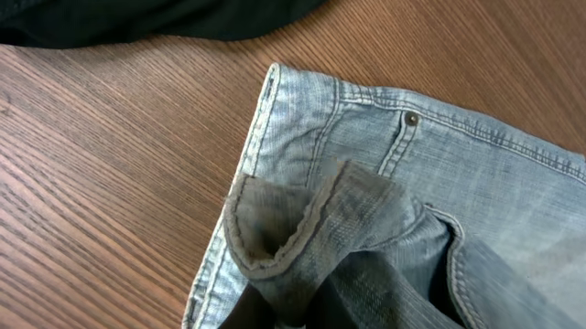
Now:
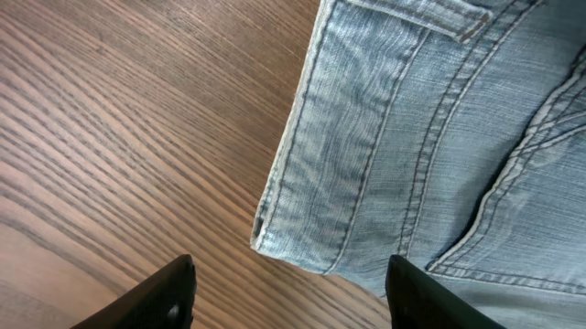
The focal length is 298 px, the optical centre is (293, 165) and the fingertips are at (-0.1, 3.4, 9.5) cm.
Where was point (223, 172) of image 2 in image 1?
[134, 233]
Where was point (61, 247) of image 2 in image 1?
out of view
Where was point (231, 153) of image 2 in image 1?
[143, 216]
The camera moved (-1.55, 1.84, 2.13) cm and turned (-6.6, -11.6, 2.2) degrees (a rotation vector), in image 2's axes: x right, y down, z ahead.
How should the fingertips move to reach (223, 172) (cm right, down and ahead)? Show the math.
Same point in image 1: (134, 233)
Lens distortion: small
Without the rotation = (134, 233) rotated by (6.6, 11.6, -2.2) degrees = (209, 198)
Disparity in y = 198 - 172 = 26 px
Pixels from centre = 198 - 165 = 33 px
Depth = (focal length · move down - pixels from centre · move ahead) / disparity = (298 · 1.84 - 33 · 2.13) / 26 = (548.32 - 70.29) / 26 = 478.03 / 26 = 18.4 cm
Right of the camera = (x - centre x) · depth / focal length = (223 - 293) · 18.4 / 298 = -4.3 cm
Down from the camera = (y - centre y) · depth / focal length = (172 - 165) · 18.4 / 298 = 0.4 cm
From the fingertips = (right, down, depth) - fingertips = (-4.3, 0.4, 18.4) - (-0.1, 3.4, 9.5) = (-4.2, -3.0, 8.9) cm
Is that point where the fingertips would close? no
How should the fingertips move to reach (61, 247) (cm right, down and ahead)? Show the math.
Same point in image 1: out of view, so can't triangulate
Depth by eye ≈ 18.6 cm
Right of the camera ≈ -14.7 cm
Down from the camera ≈ 5.2 cm
From the fingertips = (right, down, depth) - fingertips = (-14.7, 5.2, 18.6) - (-0.1, 3.4, 9.5) = (-14.6, 1.8, 9.1) cm
Is that point where the fingertips would close? no
